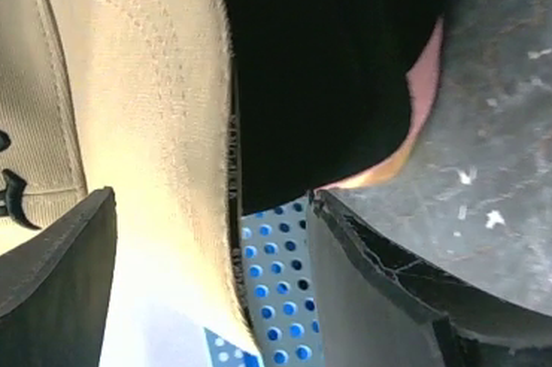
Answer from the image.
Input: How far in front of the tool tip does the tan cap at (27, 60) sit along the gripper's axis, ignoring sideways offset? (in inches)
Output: 2.8in
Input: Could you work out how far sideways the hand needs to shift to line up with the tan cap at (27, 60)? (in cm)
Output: Left 6.5cm
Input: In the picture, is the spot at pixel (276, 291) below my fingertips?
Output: Yes
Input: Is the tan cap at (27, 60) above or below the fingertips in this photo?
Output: Above
